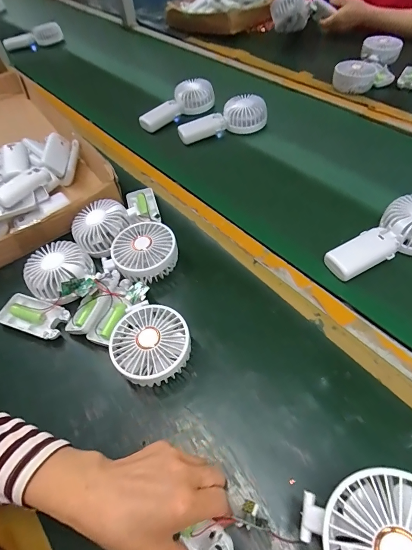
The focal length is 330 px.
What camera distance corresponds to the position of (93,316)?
0.409m

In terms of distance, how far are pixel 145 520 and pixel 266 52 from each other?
111.3 centimetres

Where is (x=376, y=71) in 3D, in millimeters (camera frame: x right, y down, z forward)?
(378, -448, 736)

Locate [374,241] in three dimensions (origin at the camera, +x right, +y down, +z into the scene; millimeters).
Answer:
(223, -44, 439)

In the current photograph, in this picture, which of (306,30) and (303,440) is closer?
(303,440)

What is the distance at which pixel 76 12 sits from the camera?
4.349 feet

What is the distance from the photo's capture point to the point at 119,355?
1.163 feet

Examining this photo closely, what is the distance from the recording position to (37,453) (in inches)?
10.31

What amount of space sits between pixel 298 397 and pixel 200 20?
1191 millimetres

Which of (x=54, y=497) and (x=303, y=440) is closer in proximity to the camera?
(x=54, y=497)

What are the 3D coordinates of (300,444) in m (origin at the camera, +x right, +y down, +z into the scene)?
(0.094, 0.167, 0.329)

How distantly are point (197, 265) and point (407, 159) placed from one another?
478mm

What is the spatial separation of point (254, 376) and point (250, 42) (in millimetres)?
1019

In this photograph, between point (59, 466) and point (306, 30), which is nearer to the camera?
point (59, 466)

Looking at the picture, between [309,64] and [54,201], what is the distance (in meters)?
0.976

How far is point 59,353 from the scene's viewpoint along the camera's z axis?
1.380ft

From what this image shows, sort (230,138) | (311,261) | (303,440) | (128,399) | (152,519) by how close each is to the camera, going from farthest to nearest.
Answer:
1. (230,138)
2. (311,261)
3. (128,399)
4. (303,440)
5. (152,519)

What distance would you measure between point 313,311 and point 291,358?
68 mm

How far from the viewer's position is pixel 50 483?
24.4 centimetres

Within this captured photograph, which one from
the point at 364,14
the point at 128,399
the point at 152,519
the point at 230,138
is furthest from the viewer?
the point at 364,14

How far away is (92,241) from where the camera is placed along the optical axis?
475mm

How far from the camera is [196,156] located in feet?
2.297

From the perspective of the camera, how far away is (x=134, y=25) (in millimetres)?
1182
